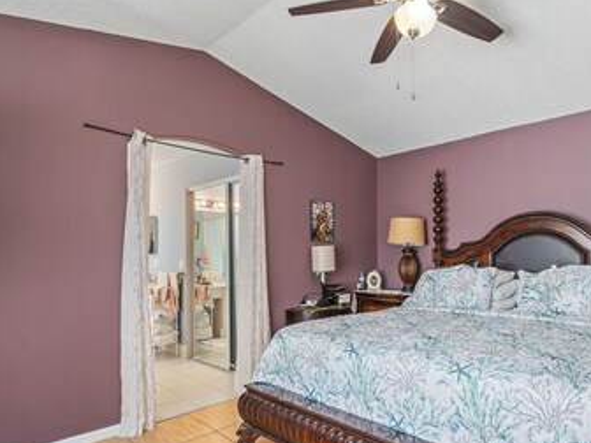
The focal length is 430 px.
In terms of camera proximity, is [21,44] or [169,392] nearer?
[21,44]

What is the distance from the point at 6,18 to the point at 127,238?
1.46m

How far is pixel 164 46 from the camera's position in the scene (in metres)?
3.76

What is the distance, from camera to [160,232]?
6.08 meters

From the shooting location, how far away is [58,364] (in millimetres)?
3046

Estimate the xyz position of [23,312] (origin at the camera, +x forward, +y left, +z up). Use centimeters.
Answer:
(297, 168, -60)

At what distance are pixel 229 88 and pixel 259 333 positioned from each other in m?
2.16

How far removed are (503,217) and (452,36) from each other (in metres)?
1.74

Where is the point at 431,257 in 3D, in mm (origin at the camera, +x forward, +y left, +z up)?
(4489, -1484, -397)

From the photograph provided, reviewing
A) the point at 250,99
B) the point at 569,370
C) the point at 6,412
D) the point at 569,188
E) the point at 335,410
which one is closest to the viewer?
the point at 569,370

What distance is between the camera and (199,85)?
12.8 ft

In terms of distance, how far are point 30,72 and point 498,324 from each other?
11.1 ft

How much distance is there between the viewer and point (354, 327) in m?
2.59

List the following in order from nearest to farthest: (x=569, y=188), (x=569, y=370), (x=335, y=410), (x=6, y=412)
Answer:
(x=569, y=370) < (x=335, y=410) < (x=6, y=412) < (x=569, y=188)

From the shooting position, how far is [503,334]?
88.1 inches

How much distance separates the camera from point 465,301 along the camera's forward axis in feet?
10.9

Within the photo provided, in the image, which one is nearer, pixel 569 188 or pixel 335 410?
pixel 335 410

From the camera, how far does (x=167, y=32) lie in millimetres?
3583

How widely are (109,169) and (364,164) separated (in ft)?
9.17

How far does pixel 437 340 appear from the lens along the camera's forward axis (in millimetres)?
2160

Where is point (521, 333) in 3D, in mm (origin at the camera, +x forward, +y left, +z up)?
(2266, -1302, -639)

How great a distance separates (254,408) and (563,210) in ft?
9.98
